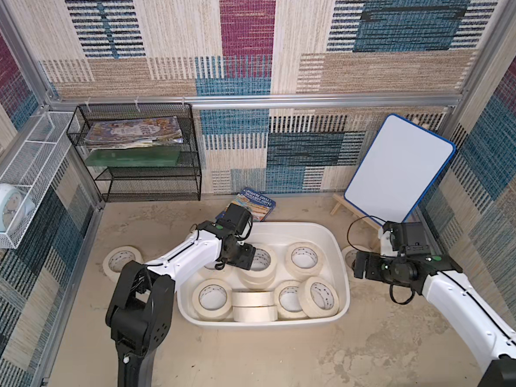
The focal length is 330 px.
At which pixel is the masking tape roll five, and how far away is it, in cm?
(212, 298), 97.3 cm
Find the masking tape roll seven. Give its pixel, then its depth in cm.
(252, 298), 87.1 cm
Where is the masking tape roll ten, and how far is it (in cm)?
(318, 297), 95.9 cm
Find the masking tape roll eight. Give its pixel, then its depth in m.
(240, 313), 0.852 m
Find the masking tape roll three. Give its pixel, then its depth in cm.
(303, 260), 105.0 cm
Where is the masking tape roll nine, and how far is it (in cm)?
(287, 305), 94.3 cm
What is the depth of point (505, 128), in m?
0.83
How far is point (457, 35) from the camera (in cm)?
86.1
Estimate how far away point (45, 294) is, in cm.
94.2
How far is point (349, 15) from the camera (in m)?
0.81
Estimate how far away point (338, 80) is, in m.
0.95
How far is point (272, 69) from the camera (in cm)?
91.6
